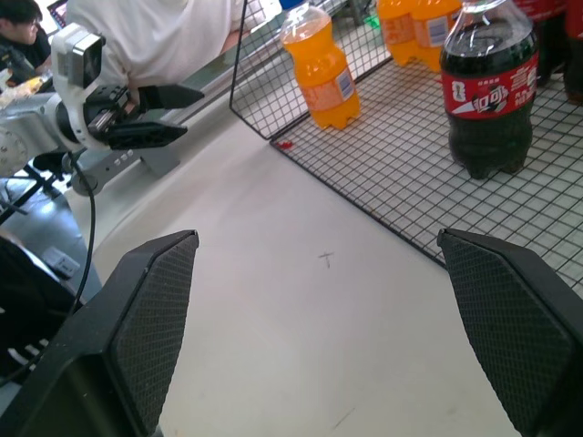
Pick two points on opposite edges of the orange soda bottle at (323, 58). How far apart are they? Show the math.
True size ≈ 5.5 cm
Opposite edges: (294, 70), (342, 52)
Apparent size = √((342 − 294)² + (70 − 52)²) = 51 px
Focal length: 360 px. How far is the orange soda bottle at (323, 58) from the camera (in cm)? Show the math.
Depth = focal length × true size / apparent size = 360 × 5.5 / 51 = 38.8 cm
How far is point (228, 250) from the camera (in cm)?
36.7
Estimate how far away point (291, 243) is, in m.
0.339
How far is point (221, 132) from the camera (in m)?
0.563
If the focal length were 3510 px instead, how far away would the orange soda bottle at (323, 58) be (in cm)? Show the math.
Depth = focal length × true size / apparent size = 3510 × 5.5 / 51 = 378.5 cm
